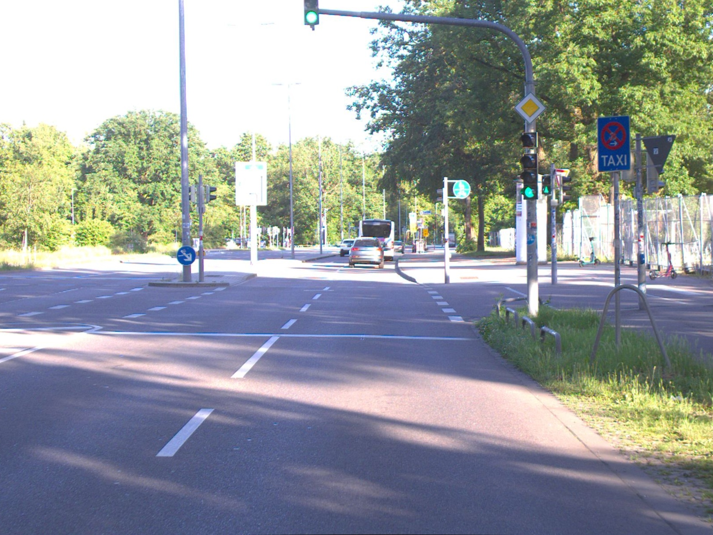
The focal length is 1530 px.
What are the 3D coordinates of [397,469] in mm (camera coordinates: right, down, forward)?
(274, 1334, 10147)

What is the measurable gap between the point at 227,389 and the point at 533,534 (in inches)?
295

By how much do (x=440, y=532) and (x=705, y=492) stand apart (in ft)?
7.03

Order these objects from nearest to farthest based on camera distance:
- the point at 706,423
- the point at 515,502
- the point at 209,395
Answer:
the point at 515,502 → the point at 706,423 → the point at 209,395

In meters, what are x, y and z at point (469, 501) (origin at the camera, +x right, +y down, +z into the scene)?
(0.67, 1.37, 9.02)

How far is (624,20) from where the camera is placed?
72.7 m

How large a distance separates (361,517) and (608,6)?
226ft

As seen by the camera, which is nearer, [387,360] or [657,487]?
[657,487]

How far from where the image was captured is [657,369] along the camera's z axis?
53.9 feet

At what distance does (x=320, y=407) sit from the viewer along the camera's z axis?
45.6ft

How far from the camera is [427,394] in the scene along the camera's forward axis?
49.3 feet

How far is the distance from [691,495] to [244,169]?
66.8 meters

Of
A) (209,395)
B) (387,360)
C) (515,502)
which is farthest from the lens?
(387,360)

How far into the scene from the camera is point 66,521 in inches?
323

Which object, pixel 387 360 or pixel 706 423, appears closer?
pixel 706 423

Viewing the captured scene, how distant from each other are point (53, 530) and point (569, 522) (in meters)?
2.81

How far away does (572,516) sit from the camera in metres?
8.59

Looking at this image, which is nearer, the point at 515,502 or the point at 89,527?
the point at 89,527

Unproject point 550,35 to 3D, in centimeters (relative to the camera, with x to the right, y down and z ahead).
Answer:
(947, -1122, 7443)

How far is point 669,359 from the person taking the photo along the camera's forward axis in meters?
15.3

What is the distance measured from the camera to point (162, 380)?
16127mm

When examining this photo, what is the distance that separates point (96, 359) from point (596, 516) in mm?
10881

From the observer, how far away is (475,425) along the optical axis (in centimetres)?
1257
